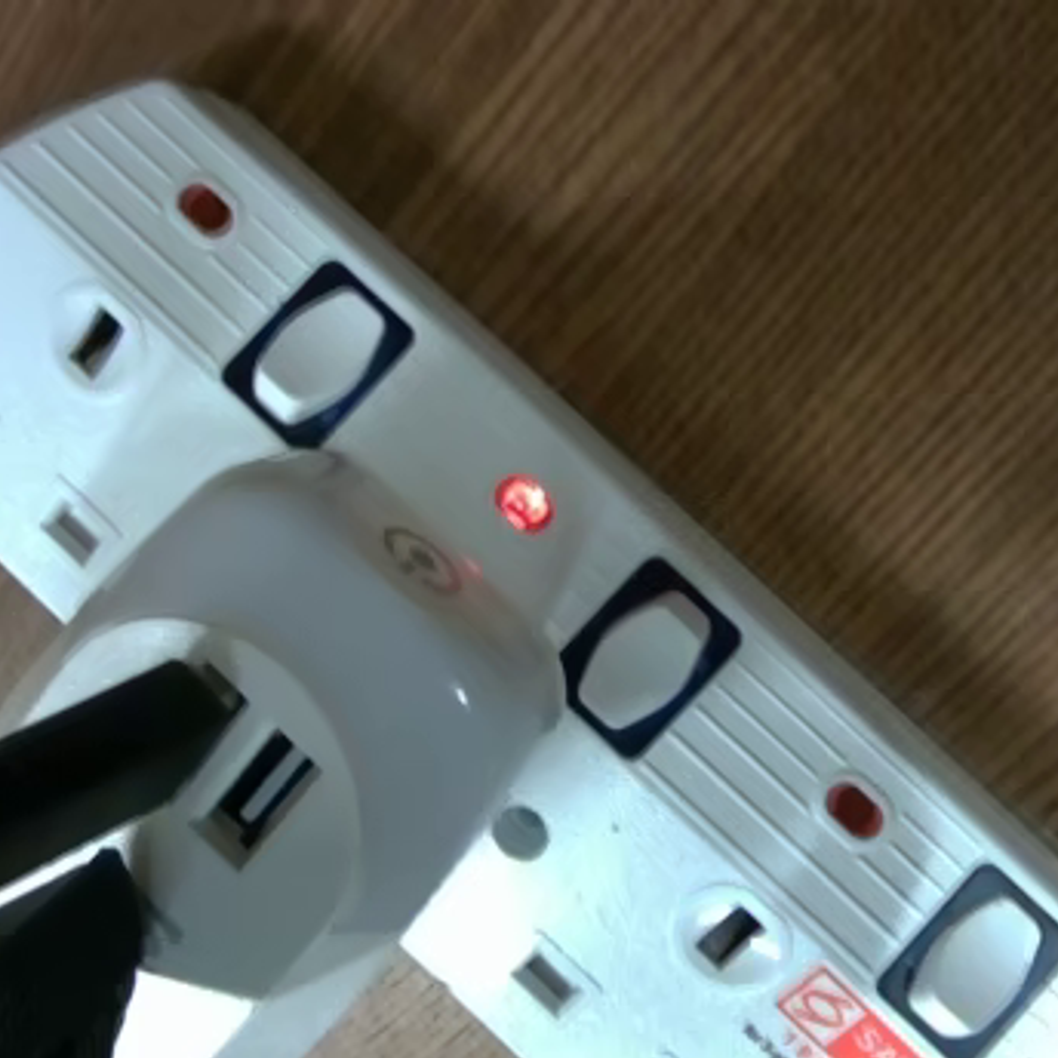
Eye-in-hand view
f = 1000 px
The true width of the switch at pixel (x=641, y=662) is 1.1cm.
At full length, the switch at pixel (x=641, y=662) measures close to 1.8cm.
